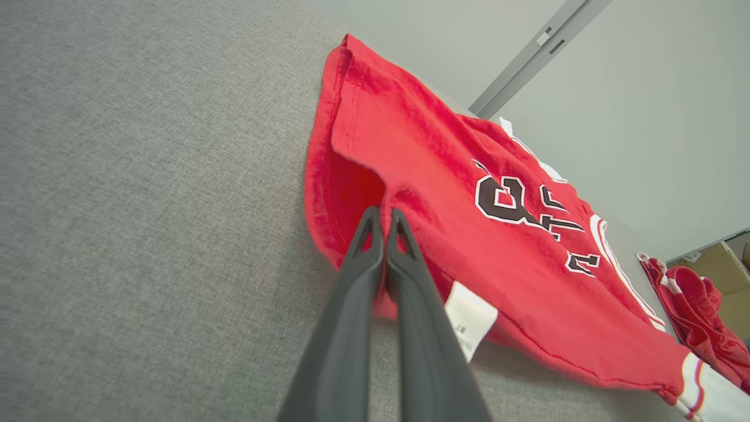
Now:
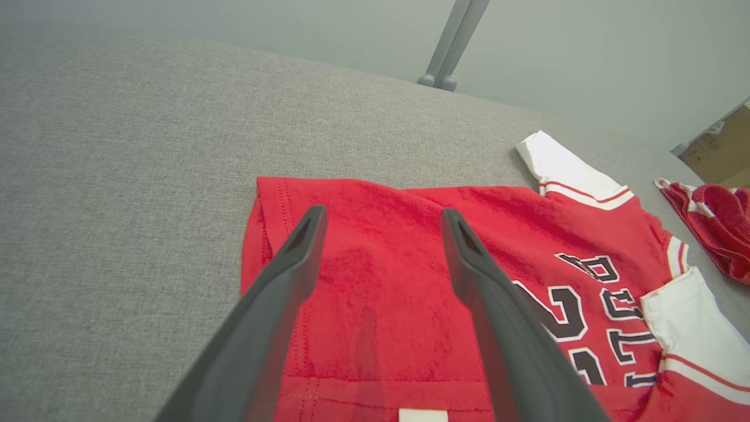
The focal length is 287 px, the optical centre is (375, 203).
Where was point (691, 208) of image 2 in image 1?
[663, 282]
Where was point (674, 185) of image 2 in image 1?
[652, 260]
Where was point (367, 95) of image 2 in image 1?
[432, 91]
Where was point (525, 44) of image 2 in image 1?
[552, 122]
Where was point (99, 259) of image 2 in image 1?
[227, 89]
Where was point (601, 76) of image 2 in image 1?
[606, 173]
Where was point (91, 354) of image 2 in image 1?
[206, 141]
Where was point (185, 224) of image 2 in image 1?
[293, 100]
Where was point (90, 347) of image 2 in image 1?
[207, 137]
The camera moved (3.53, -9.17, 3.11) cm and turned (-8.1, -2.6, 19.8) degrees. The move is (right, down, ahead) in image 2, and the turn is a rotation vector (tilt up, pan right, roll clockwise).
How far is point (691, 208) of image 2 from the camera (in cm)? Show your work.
Match in image 1: (663, 282)
Lens distortion: too large to triangulate
Depth by eye ≈ 32.7 cm
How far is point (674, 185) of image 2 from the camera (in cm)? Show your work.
Match in image 1: (652, 260)
Lens distortion: too large to triangulate
Depth by eye ≈ 34.6 cm
